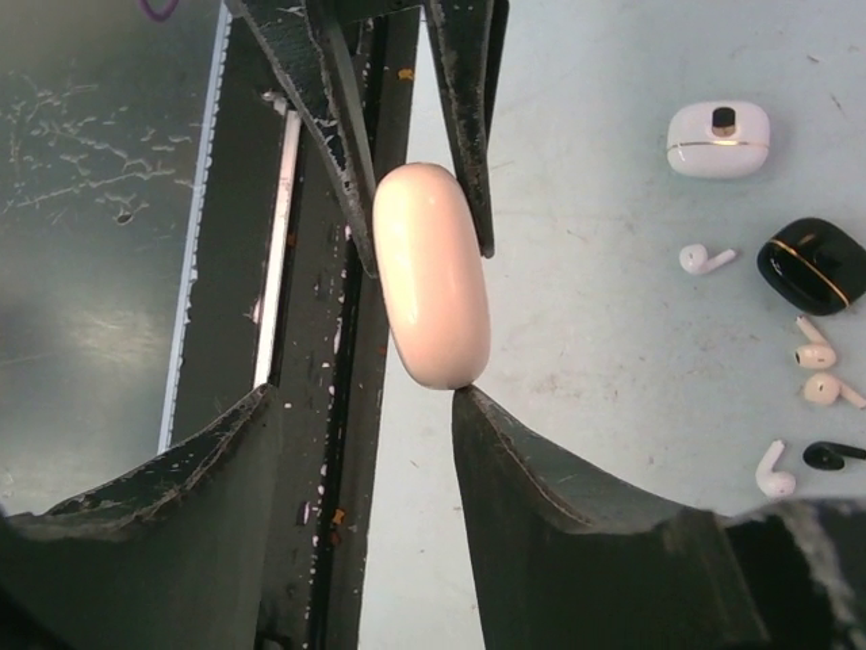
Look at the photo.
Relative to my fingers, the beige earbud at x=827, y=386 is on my right.
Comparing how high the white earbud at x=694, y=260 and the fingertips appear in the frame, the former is higher.
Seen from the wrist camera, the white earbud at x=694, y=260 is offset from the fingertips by 194 millimeters right.
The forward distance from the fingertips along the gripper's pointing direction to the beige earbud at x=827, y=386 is 94 millimeters.
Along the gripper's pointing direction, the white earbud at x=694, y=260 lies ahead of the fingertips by 165 millimeters.
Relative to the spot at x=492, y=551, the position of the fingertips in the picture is higher.
